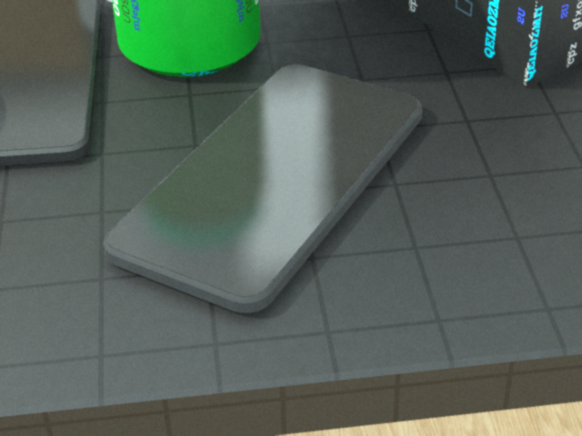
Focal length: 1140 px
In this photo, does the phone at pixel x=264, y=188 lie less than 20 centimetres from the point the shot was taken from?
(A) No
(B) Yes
(A)
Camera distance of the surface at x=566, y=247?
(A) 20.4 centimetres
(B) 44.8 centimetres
(B)
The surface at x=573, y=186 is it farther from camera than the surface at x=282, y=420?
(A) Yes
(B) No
(A)
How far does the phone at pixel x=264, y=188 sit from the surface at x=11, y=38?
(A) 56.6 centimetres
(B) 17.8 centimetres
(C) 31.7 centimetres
(B)
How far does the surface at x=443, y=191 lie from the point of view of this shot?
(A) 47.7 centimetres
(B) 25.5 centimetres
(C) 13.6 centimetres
(A)
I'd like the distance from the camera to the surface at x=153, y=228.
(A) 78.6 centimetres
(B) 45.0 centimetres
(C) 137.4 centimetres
(B)
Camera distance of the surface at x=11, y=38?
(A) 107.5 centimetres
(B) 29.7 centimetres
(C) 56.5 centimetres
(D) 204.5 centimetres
(C)
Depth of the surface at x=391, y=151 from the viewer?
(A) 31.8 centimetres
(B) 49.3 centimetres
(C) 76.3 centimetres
(B)
